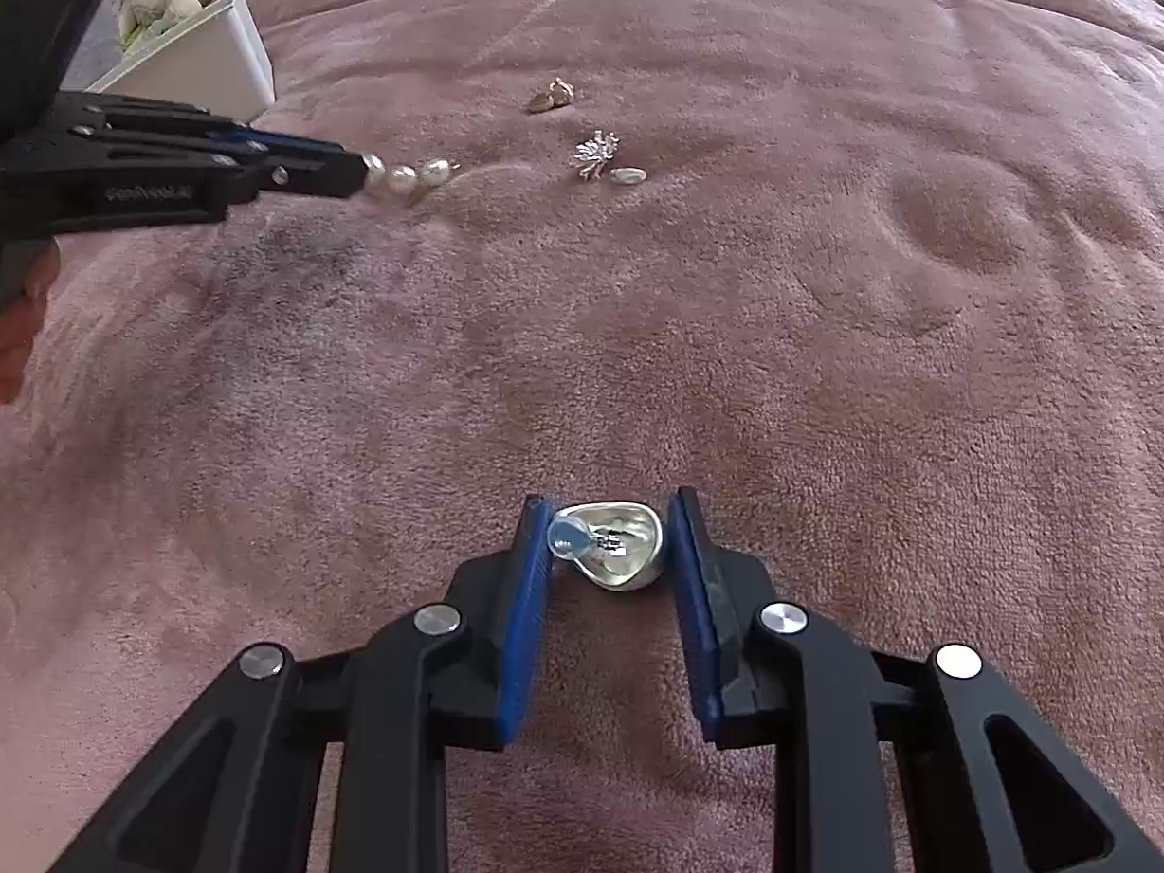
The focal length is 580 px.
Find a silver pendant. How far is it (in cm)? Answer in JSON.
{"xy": [614, 543], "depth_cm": 11.8}
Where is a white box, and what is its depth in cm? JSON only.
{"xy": [209, 60], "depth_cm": 31.3}
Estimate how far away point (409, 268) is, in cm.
19.3
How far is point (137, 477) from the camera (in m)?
0.156
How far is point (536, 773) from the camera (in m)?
0.098
